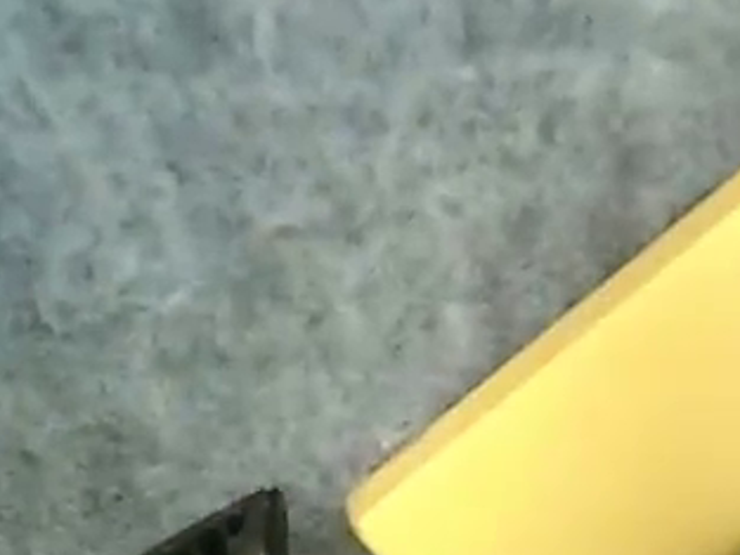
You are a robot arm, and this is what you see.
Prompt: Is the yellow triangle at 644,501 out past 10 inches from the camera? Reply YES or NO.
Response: NO

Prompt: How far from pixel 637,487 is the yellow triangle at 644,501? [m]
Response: 0.002

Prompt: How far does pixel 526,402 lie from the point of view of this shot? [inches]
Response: 5.3

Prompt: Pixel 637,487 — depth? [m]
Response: 0.139

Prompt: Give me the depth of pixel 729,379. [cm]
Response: 13.9

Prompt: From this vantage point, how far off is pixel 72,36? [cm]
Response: 12.4

